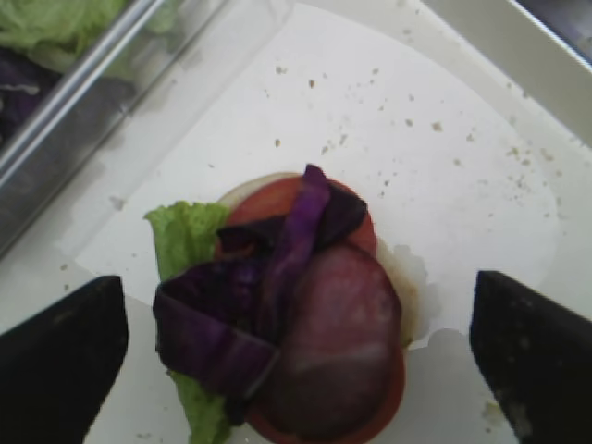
Work out how far the pinkish meat patty is from the camera's viewpoint. I need it in metres. Number only. 0.141
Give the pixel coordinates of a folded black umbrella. not in view
Report the depth value at the cabbage at 251,296. I need it in metres. Number only. 0.134
Estimate how far the tomato slice at 356,236 sits to the left or right of the gripper tips. I need it in metres. 0.019 right
